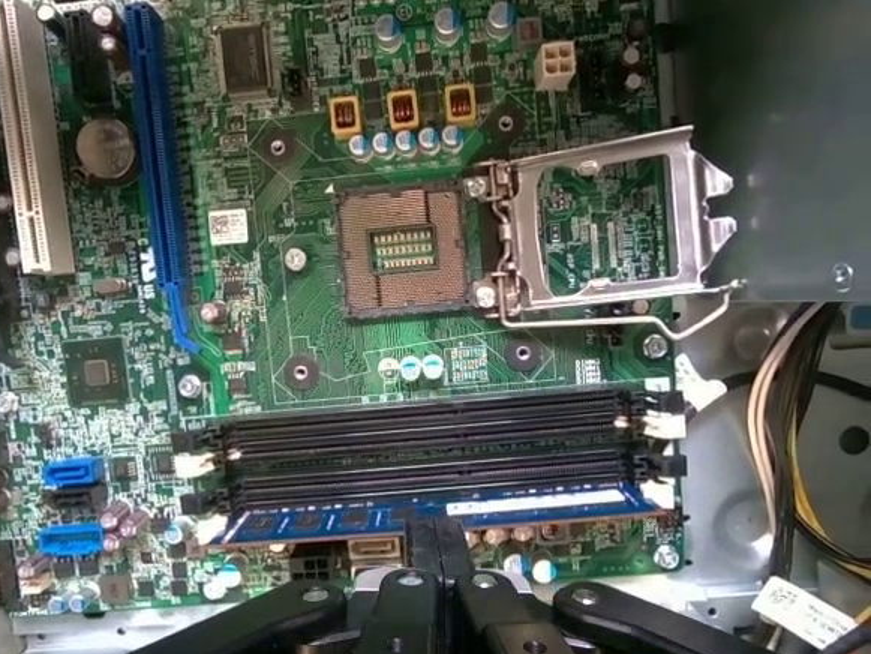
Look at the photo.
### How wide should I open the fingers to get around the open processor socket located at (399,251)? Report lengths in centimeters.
Something like 4.1 cm.

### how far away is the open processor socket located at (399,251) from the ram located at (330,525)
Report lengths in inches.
Approximately 3.6 in.

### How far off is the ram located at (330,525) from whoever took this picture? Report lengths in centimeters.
Maybe 18.8 cm.

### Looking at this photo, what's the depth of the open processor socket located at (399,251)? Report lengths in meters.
I'd estimate 0.197 m.

